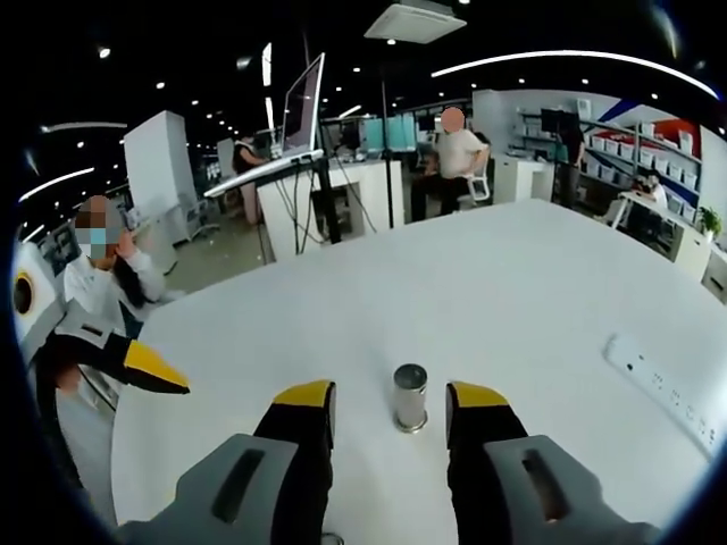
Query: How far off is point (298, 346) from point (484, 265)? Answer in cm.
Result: Around 28.8 cm.
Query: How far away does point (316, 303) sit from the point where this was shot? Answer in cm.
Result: Around 30.0 cm.
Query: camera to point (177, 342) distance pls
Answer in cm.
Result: Around 23.9 cm.
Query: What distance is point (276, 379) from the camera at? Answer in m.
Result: Around 0.200 m.
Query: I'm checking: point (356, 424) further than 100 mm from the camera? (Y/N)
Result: Y.
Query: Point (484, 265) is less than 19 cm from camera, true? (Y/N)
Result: N.
